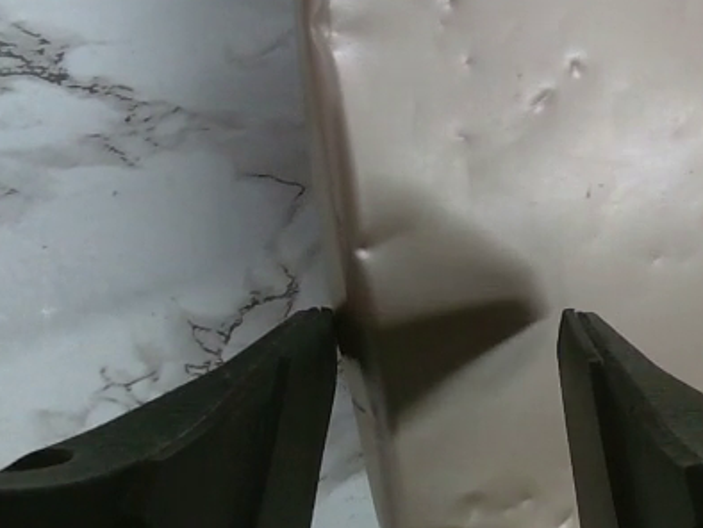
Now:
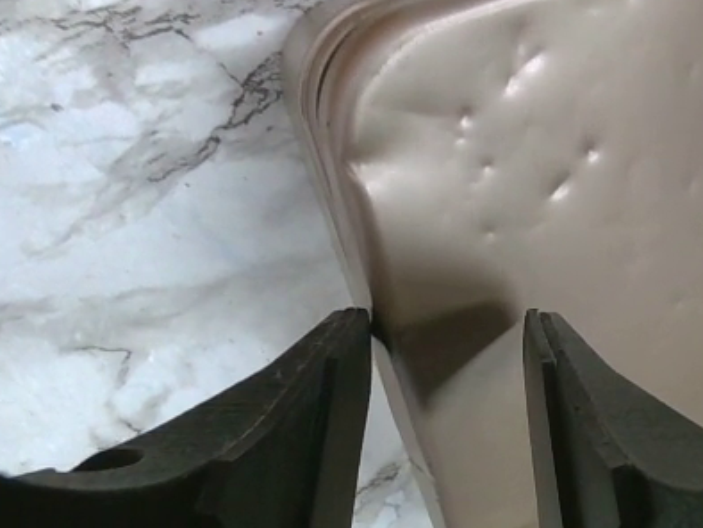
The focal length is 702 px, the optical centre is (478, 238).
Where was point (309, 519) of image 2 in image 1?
on the gripper
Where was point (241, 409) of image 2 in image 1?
on the gripper
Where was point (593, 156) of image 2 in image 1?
moved
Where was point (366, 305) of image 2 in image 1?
moved
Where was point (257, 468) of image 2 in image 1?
on the gripper
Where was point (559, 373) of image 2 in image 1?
on the gripper
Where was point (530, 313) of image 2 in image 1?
on the gripper
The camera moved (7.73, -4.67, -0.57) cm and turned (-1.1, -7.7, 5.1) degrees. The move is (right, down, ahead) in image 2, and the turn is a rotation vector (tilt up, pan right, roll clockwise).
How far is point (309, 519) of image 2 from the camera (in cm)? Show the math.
Same point in image 1: it moves with the camera, so can't triangulate
Depth ≈ 9.3 cm
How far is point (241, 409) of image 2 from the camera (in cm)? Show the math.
Same point in image 1: it moves with the camera, so can't triangulate
Depth ≈ 9.0 cm
